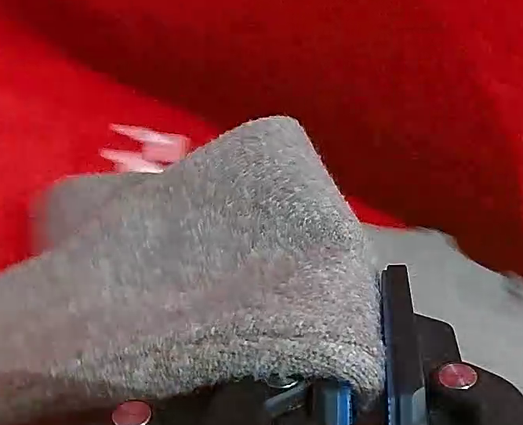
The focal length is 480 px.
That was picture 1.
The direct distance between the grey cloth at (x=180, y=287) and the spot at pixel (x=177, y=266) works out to 0.7 cm.
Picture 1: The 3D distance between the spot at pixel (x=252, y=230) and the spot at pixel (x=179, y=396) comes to 4.5 cm.
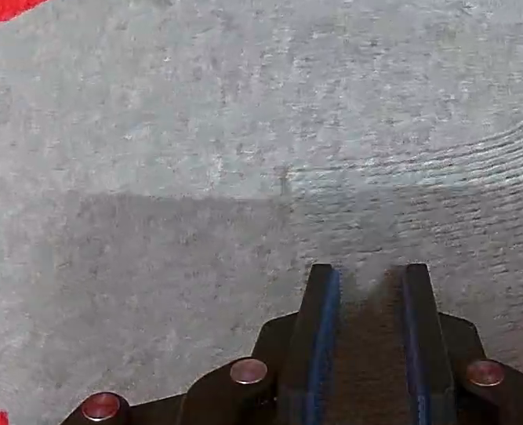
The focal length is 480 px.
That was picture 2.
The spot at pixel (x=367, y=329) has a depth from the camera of 13.6 cm.
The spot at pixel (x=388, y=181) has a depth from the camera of 14.9 cm.
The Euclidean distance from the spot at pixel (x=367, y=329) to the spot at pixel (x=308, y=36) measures 10.5 cm.
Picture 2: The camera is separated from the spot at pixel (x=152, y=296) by 15.0 cm.
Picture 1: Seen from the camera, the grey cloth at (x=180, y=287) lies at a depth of 11.4 cm.
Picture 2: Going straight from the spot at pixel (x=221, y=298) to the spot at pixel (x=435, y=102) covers 9.6 cm.
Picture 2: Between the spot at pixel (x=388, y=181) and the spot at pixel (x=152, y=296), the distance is 8.4 cm.
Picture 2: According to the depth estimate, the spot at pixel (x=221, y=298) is 14.5 cm from the camera.
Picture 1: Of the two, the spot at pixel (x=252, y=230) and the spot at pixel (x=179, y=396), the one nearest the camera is the spot at pixel (x=179, y=396).
